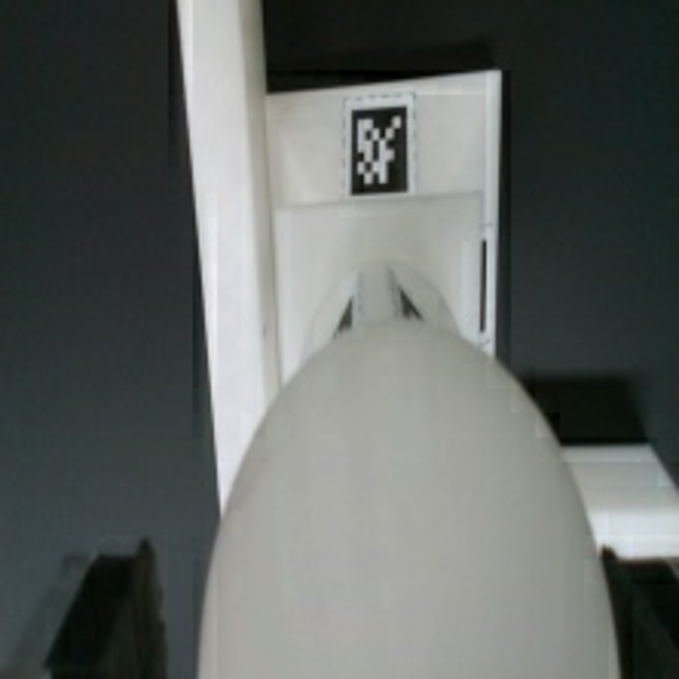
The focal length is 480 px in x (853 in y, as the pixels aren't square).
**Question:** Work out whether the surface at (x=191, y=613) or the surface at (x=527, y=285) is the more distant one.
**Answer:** surface at (x=191, y=613)

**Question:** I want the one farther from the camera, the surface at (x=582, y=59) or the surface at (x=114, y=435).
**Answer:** surface at (x=114, y=435)

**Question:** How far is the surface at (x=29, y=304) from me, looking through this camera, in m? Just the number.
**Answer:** 0.209

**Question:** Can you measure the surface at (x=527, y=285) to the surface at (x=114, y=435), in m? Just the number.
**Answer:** 0.180

